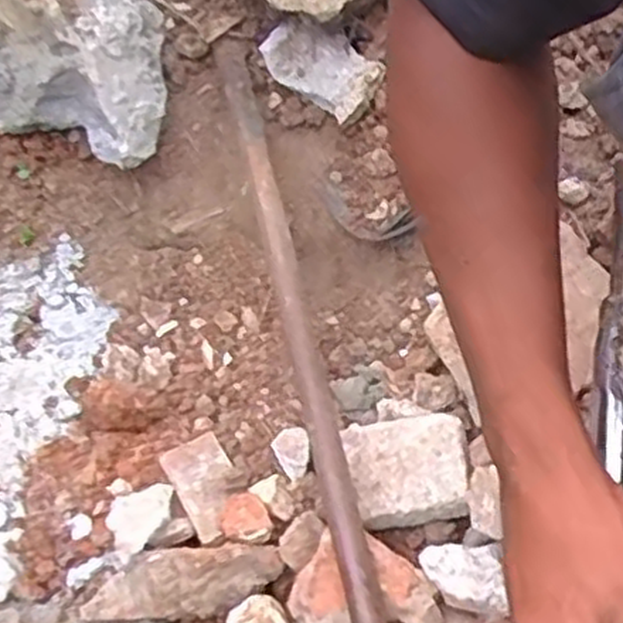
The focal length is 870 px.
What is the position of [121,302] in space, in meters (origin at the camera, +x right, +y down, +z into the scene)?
(-0.159, -0.009, 0.753)

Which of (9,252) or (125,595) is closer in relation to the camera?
(125,595)

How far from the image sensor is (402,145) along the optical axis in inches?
16.27

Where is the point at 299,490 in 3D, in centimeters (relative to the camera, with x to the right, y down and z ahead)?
(-0.8, 13.3, 66.4)

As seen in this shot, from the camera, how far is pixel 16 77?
0.69 meters

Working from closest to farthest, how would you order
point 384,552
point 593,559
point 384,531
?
point 593,559 < point 384,552 < point 384,531

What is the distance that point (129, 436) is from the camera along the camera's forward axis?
2.291 ft

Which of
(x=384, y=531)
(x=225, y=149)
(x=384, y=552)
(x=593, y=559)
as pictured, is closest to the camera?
(x=593, y=559)

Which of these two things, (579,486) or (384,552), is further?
(384,552)

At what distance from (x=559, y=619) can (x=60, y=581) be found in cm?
41.2

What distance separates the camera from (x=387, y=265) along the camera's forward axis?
28.41 inches

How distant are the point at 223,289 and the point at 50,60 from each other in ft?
0.73

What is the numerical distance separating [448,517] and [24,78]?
18.35 inches

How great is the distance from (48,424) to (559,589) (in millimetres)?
463

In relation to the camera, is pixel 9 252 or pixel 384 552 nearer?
pixel 384 552

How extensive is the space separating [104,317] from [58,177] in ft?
0.41

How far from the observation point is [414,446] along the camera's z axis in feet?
2.08

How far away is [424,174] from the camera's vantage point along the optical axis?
408 millimetres

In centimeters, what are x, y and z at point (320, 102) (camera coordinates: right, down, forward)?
(0.8, -17.0, 69.6)

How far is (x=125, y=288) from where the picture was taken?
75.3cm

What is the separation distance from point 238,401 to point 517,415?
0.36 metres

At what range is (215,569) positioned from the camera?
0.62 metres

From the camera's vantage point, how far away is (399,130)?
41.3 centimetres
